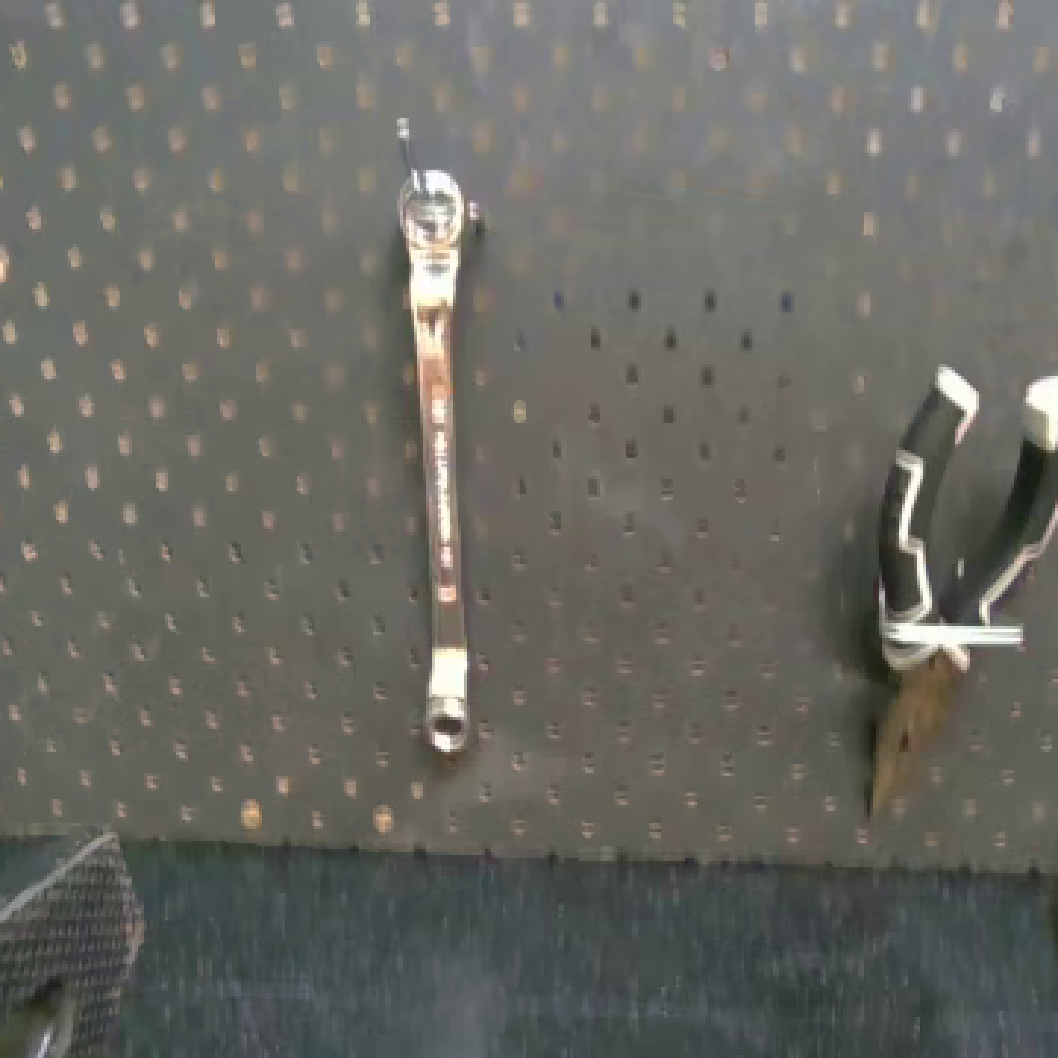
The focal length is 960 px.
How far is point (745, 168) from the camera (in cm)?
31.3
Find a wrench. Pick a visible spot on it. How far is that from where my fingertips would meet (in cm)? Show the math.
Where the fingertips would meet: at (573, 884), depth ≈ 9.6 cm
Wrench: at (436, 465), depth ≈ 33.3 cm
Ahead = object depth − fingertip depth = 33.3 − 9.6 = 23.7 cm
Right of the fingertips ≈ -4.7 cm
Down from the fingertips ≈ -5.9 cm
Total distance = √(ahead² + right² + down²) = √(23.7² + (-4.7)² + (-5.9)²) = 24.9 cm
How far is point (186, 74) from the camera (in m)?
0.318
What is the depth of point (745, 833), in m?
0.365
